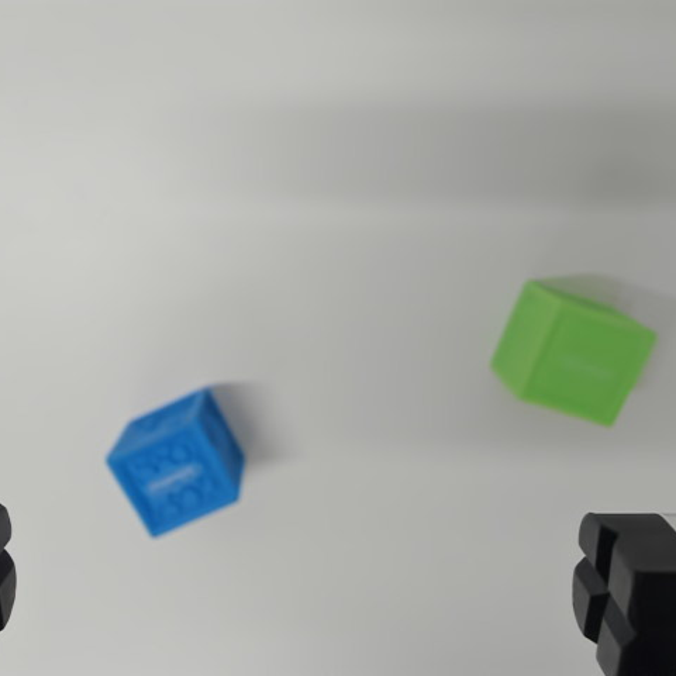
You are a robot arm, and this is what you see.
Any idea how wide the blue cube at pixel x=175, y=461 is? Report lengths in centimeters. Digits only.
6.8
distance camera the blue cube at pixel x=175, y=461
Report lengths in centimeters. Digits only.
38.1
